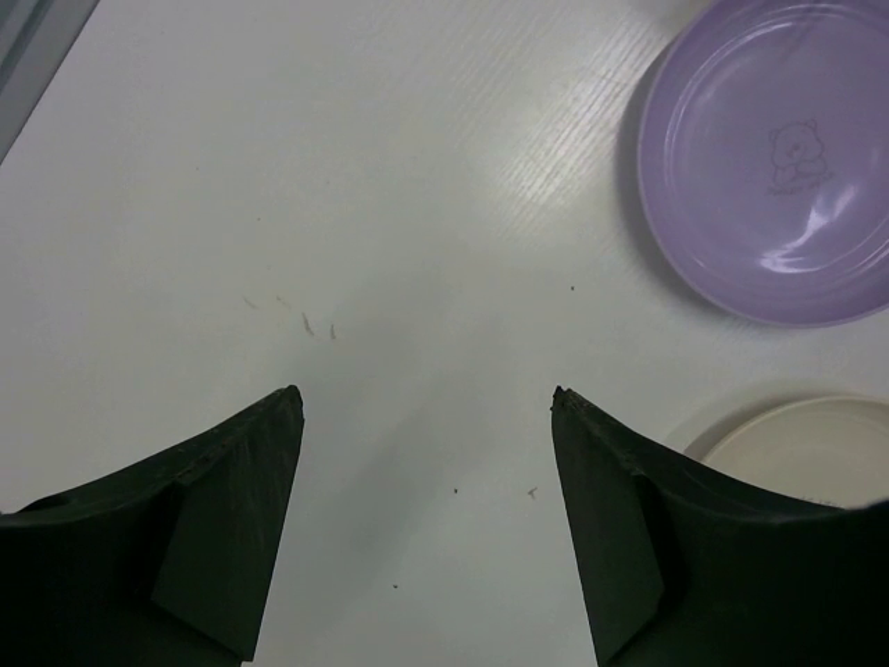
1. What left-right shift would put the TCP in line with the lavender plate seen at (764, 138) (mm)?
About 194 millimetres to the right, I think.
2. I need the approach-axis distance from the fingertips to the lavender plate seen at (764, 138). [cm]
It's 20.9 centimetres.
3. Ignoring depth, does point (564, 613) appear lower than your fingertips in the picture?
Yes.
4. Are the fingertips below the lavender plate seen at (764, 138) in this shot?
Yes.
